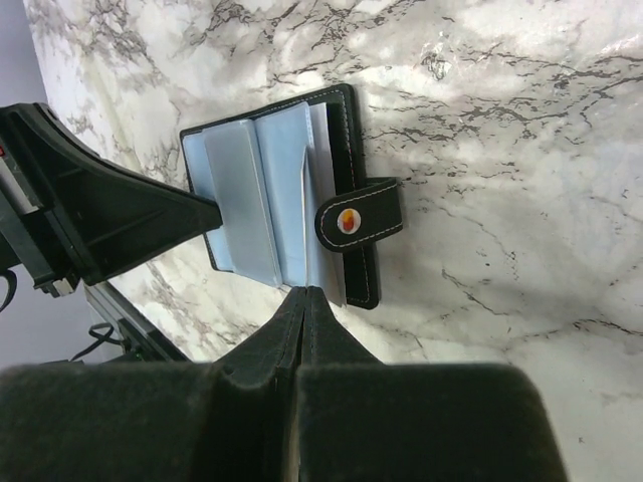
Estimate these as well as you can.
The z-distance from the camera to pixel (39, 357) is 69.3 cm.
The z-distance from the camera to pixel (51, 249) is 20.9 cm.
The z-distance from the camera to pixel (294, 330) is 9.9 cm.
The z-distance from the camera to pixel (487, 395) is 3.2 cm.
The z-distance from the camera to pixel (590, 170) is 11.7 cm.
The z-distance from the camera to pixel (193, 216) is 25.1 cm.
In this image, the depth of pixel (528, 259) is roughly 13.7 cm.
